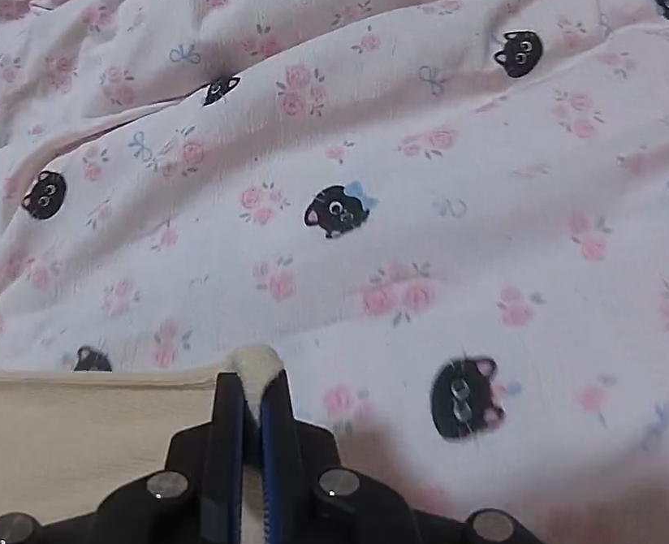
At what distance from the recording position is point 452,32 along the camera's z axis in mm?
248

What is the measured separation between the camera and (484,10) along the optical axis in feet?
0.832

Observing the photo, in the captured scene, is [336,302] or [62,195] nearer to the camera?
[336,302]

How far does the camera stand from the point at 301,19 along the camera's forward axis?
0.254 meters

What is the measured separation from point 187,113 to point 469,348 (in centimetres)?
19.4

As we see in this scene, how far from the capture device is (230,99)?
248 millimetres

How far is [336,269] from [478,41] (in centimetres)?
15.2

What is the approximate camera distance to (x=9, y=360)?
0.242 meters

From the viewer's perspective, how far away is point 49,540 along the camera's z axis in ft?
0.194

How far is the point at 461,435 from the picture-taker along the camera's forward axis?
0.171 meters

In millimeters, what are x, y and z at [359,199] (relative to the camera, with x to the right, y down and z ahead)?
(12, -34, 236)

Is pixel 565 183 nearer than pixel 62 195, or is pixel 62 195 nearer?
pixel 565 183

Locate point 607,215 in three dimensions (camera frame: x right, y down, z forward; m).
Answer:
(0.122, -0.023, 0.198)

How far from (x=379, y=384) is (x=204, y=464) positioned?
0.389ft

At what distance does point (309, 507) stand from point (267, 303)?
0.492ft

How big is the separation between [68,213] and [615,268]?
0.972 feet

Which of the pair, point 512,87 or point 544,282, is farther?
point 512,87

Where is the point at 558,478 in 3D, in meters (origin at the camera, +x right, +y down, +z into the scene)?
(0.081, 0.071, 0.153)

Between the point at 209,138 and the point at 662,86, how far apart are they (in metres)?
0.251

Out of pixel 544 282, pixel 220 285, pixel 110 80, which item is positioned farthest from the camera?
pixel 110 80

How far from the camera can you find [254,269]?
232mm

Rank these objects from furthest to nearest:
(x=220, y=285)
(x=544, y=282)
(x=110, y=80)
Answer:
(x=110, y=80), (x=220, y=285), (x=544, y=282)

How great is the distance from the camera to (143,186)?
255 mm
